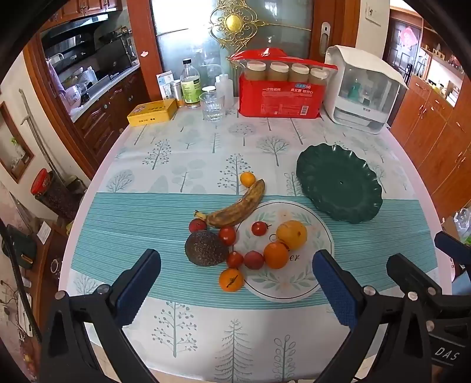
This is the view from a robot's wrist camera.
<question>Which of the small yellow fruit at (291, 233) or the avocado does not have the other one to its left, from the camera's view?</question>
<answer>the avocado</answer>
<question>Which side of the avocado, right or left in the image, would need padding to protect it from a sideways knock against the small yellow fruit at (291, 233)?</question>
<answer>right</answer>
